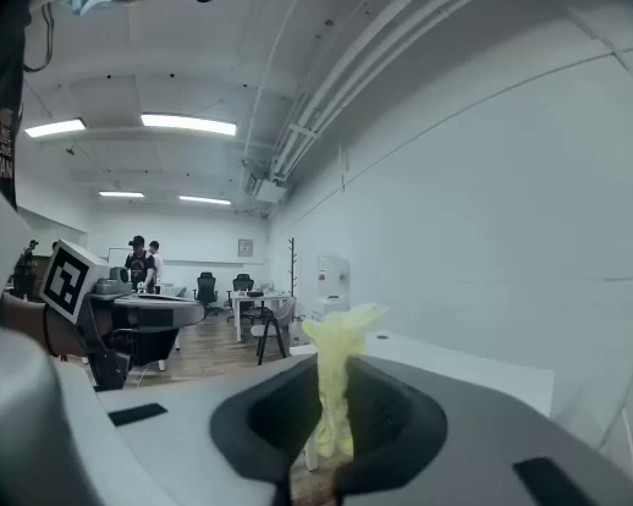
Input: What's the depth to point <168, 271>? Answer in a sentence.
Output: Point <168, 271> has a depth from the camera of 15.0 feet.
Input: Assess if point <445, 297> is at a larger distance from the camera than point <214, 276>. Answer yes or no.
Output: No.
Input: Estimate the true distance between point <376, 142> and point <207, 194>. Answer in a sentence.
Output: Point <376, 142> and point <207, 194> are 15.0 feet apart.
Input: What's the spatial distance between point <445, 297> and point <296, 254>? Answer in a sentence.
Output: Going straight from point <445, 297> to point <296, 254> covers 8.9 feet.
Input: Estimate the true distance between point <194, 336> and point <214, 276>. Answer in a sentence.
Output: The vector from point <194, 336> to point <214, 276> has a length of 8.1 feet.
Input: Say the depth of point <207, 194>. Answer in a sentence.
Output: Along the camera's viewing axis, point <207, 194> is 14.9 feet out.
